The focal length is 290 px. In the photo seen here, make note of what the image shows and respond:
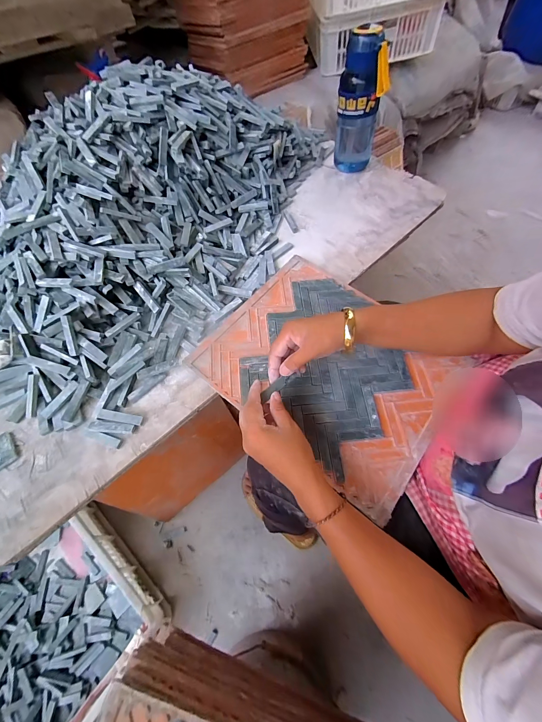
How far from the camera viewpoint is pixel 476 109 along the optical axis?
4.828ft

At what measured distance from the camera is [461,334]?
0.369 m

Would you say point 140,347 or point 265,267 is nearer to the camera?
point 140,347

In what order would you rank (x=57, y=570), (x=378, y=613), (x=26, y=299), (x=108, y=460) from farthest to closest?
(x=57, y=570) → (x=26, y=299) → (x=108, y=460) → (x=378, y=613)

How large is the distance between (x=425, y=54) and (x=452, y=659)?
1.555 m

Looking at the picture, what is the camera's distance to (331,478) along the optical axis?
1.266 ft

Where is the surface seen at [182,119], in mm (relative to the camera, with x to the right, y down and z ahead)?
(-160, -439, 527)

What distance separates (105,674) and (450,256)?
60.06 inches

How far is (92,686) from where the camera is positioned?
1.761ft

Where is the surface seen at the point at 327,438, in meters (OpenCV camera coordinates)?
(0.079, 0.107, 0.403)

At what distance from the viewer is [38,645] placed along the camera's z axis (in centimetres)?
57.2

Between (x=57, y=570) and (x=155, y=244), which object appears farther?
(x=57, y=570)

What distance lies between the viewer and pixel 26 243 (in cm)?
47.5

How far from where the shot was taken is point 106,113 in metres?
0.486

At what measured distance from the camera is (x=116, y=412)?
0.413 metres

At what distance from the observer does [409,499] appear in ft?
1.215

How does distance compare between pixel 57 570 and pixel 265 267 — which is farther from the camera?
pixel 57 570

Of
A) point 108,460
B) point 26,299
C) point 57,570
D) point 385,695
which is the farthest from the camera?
point 57,570

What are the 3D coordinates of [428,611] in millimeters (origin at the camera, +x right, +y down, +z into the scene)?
(134, 214, 247)

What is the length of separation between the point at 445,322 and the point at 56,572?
943 mm

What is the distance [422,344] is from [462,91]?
1512 mm

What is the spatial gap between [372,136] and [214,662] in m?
1.340

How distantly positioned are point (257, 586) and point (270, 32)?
152.4 cm
